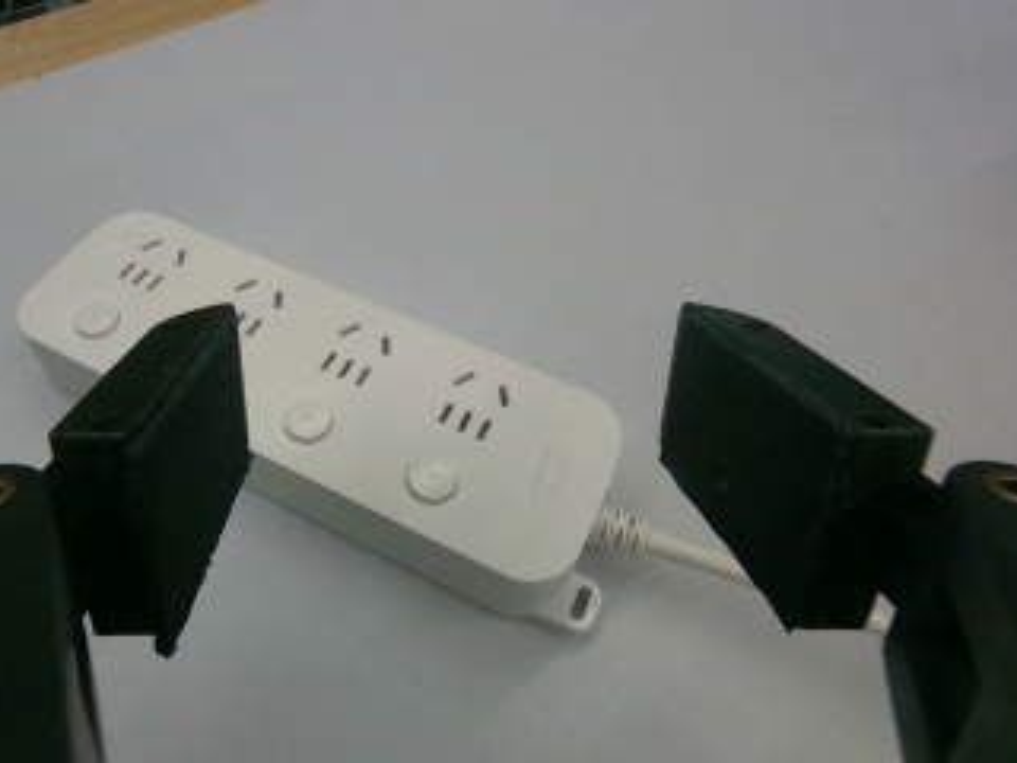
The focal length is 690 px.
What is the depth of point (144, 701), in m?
0.196
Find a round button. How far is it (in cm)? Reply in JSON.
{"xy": [309, 421], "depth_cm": 20.8}
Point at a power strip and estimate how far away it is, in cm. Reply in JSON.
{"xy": [440, 453], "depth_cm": 20.5}
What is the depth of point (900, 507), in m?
0.075
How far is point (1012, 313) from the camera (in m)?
0.279
